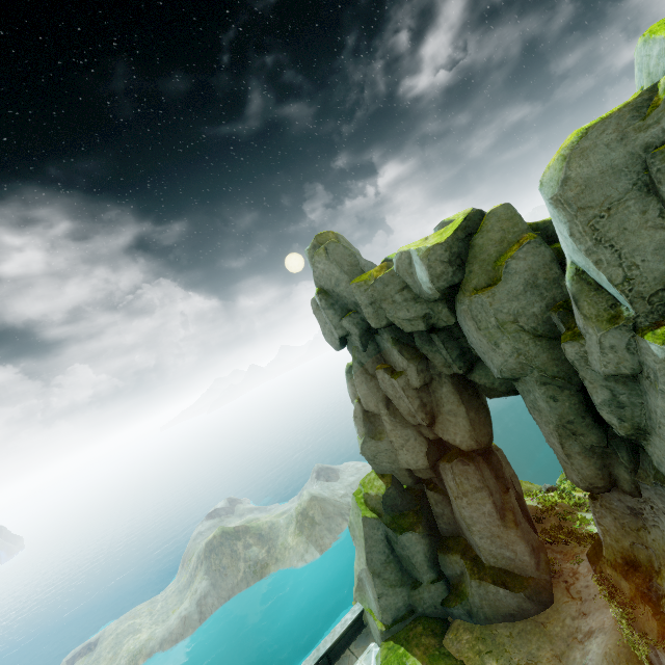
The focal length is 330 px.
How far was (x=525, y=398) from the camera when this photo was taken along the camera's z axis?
10898mm

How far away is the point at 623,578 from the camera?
9.89 metres

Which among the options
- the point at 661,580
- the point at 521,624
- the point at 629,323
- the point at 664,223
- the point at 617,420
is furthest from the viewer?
the point at 521,624

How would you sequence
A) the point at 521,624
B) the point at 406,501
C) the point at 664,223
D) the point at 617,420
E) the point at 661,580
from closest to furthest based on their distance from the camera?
the point at 664,223 → the point at 617,420 → the point at 661,580 → the point at 521,624 → the point at 406,501

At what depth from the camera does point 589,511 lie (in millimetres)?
19312

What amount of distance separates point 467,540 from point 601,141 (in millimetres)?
17814

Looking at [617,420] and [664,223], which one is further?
[617,420]

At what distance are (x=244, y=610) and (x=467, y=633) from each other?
40.1m

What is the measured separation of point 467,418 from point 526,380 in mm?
5674

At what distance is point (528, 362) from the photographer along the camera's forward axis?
9242 millimetres

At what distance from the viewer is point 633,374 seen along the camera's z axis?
6945 millimetres

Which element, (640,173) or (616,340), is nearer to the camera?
(640,173)

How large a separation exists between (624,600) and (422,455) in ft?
27.8

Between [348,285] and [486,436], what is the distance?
31.7 ft

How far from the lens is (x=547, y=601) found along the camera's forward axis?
1439cm

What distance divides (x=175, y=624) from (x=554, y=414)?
55010 mm

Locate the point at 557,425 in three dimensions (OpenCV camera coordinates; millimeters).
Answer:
(6750, 2790, 9977)

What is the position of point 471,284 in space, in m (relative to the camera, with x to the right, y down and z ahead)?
(4.32, -1.51, 10.36)

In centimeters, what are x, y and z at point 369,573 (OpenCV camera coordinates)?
(192, 1254, 1733)

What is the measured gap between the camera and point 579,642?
1229 cm

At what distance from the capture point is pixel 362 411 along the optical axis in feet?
60.2

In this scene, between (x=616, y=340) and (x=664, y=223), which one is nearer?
(x=664, y=223)

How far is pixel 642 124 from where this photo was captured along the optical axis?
19.7 ft
